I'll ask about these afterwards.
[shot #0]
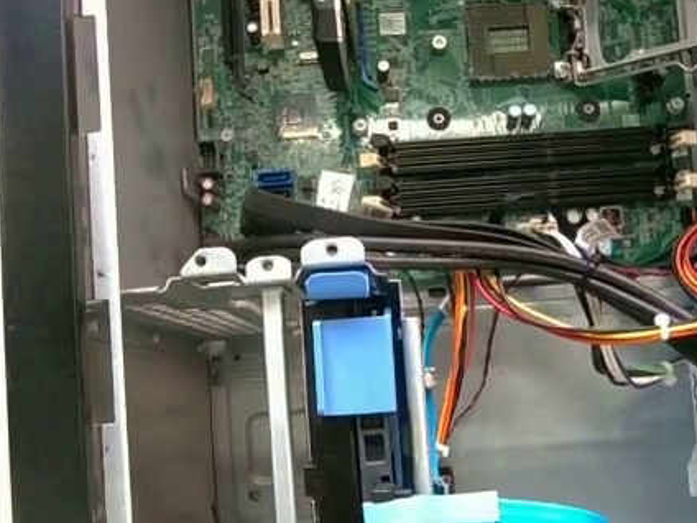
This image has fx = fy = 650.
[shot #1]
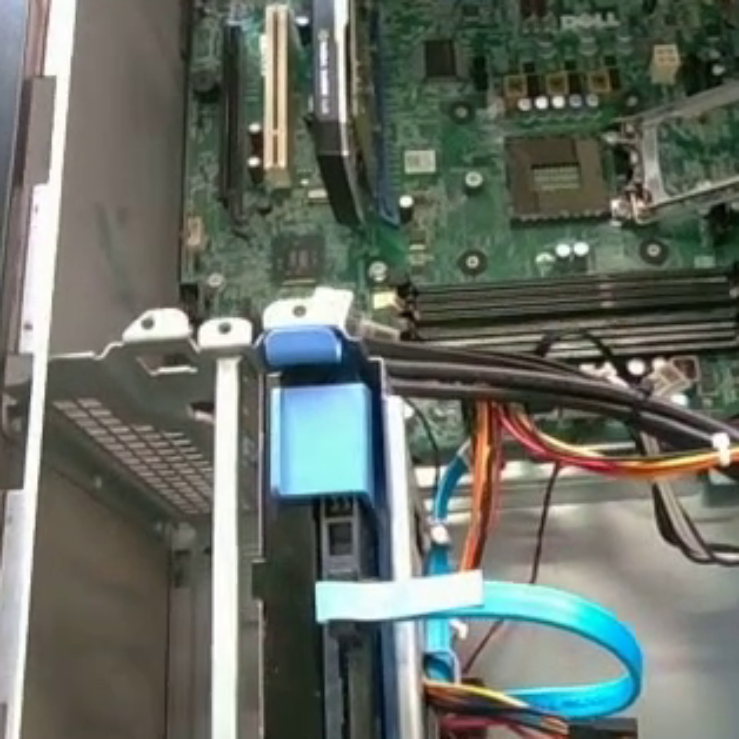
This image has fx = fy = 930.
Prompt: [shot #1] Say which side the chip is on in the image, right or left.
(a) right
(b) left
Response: a

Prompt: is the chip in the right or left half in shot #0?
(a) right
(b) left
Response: a

